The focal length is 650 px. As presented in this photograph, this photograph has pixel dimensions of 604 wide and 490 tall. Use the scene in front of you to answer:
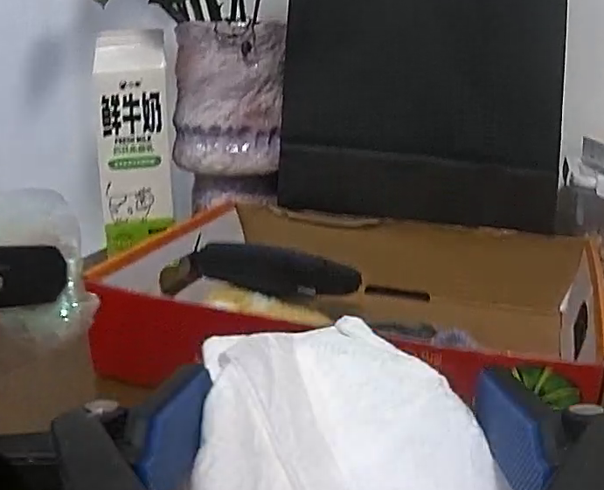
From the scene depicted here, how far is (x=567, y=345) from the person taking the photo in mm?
435

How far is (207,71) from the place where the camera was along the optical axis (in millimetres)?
581

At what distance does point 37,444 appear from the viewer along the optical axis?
90 millimetres

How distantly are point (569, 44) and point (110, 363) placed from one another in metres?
0.494

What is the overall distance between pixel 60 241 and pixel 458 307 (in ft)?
1.319

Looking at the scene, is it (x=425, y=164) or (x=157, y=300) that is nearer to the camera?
(x=157, y=300)

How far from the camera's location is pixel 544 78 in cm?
47.5

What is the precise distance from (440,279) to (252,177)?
0.200 m

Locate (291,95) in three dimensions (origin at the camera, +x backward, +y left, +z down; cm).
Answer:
(-57.9, 1.0, -13.5)

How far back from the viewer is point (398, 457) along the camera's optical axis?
0.383 ft

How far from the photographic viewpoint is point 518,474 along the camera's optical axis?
4.15 inches

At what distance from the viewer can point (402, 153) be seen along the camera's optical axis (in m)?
0.549

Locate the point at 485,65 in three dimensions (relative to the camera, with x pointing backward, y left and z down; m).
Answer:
(-0.498, -0.148, -0.146)

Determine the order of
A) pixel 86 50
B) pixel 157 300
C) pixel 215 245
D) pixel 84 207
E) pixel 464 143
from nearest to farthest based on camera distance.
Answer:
pixel 157 300 → pixel 215 245 → pixel 464 143 → pixel 86 50 → pixel 84 207

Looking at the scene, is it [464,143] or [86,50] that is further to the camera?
[86,50]

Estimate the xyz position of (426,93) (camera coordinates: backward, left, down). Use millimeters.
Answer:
(-527, -103, -127)

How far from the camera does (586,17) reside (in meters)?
0.553

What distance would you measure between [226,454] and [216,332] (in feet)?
0.858

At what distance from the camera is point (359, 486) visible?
112 mm

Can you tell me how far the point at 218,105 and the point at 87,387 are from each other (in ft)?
0.954

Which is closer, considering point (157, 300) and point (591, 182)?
point (157, 300)

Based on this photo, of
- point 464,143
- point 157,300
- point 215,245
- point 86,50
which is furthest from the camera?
point 86,50

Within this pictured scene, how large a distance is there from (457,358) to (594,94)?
0.379m
